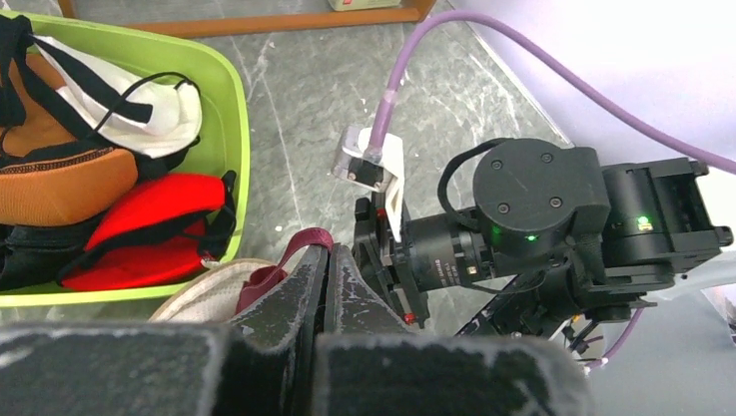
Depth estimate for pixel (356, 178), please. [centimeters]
28.7 centimeters
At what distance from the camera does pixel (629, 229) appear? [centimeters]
28.3 centimeters
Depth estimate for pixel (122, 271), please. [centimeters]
38.7 centimeters
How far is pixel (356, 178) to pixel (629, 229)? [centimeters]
18.0 centimeters
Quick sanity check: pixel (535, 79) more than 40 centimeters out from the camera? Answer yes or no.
yes
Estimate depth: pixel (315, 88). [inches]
23.0 inches
